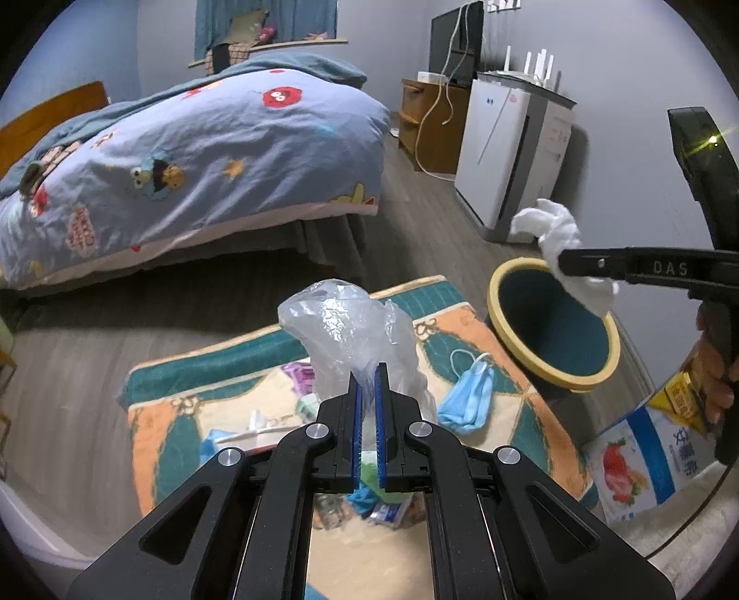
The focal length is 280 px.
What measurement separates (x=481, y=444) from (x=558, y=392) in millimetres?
148

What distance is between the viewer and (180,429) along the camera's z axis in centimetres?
26.3

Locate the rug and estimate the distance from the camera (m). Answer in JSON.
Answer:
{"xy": [531, 416], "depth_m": 0.293}

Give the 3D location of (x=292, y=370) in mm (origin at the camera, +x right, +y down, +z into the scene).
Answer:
(-84, 71, 297)

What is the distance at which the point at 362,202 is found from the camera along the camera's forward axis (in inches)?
18.78

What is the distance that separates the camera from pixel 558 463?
0.813 ft

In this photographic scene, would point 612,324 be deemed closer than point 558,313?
Yes

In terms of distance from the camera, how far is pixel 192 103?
41.7cm

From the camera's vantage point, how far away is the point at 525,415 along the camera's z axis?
0.295m

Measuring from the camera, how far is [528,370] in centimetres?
32.8

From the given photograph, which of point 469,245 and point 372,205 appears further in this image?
point 469,245

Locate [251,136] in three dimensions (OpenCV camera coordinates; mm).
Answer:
(-217, -310, 422)

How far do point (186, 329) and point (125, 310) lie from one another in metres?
0.300

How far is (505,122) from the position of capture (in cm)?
69.6

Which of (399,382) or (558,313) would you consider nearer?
(399,382)

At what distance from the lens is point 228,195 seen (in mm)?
466

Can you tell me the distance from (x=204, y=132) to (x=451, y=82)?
50.42 inches

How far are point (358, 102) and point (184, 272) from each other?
728 millimetres
